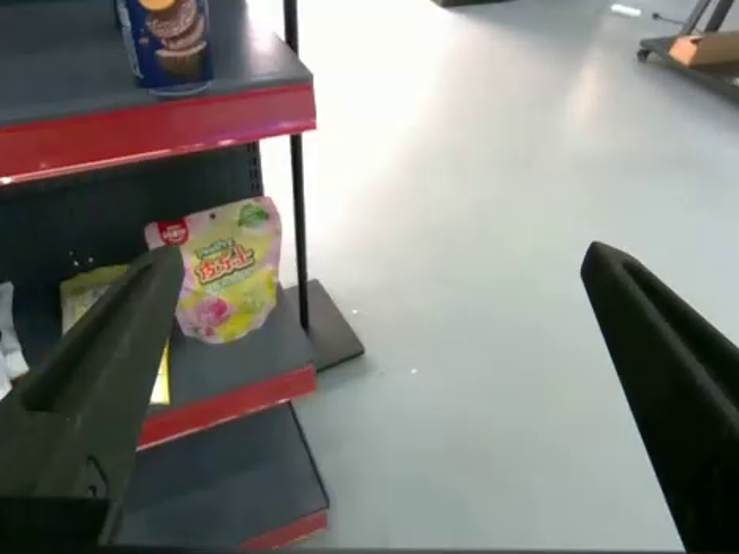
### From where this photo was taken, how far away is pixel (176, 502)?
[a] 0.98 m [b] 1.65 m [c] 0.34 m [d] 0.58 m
[a] 0.98 m

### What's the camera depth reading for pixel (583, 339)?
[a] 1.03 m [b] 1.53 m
[b] 1.53 m

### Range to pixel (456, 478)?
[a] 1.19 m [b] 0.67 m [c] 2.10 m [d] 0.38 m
[a] 1.19 m

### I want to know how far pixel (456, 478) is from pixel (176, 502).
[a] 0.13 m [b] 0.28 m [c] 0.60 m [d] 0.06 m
[c] 0.60 m

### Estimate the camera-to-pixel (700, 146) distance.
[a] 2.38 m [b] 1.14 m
[a] 2.38 m

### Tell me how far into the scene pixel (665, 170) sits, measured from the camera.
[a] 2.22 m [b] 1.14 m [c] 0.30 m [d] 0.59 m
[a] 2.22 m

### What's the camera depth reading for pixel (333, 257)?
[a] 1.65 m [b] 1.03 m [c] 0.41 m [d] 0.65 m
[a] 1.65 m

